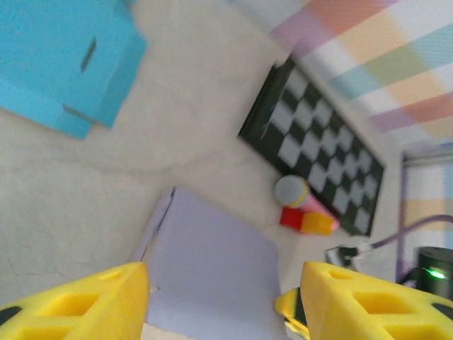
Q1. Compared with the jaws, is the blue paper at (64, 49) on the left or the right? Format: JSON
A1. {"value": "left"}

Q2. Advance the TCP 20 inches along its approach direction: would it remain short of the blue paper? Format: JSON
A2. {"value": false}

